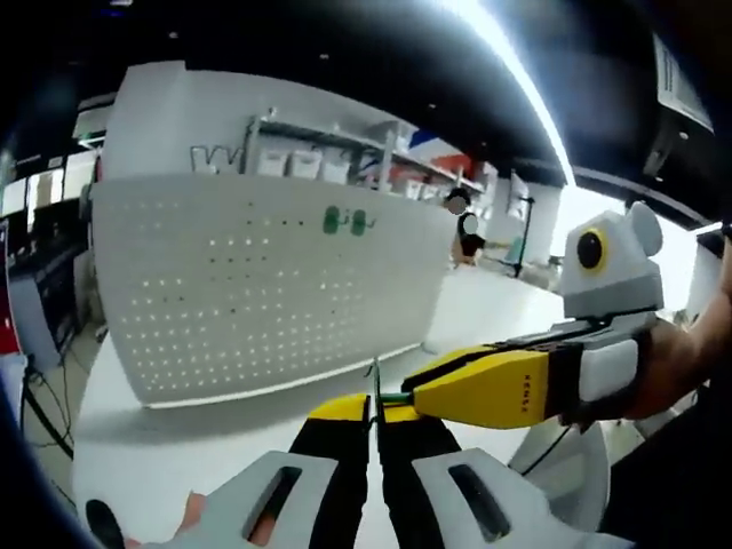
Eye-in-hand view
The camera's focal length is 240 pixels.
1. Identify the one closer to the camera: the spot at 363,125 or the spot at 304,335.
spot at 304,335
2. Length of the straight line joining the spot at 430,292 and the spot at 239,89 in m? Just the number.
2.86
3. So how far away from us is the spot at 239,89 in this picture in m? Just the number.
1.75
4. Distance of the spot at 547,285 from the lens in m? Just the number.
2.47
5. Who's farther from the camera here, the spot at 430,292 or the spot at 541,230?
spot at 541,230
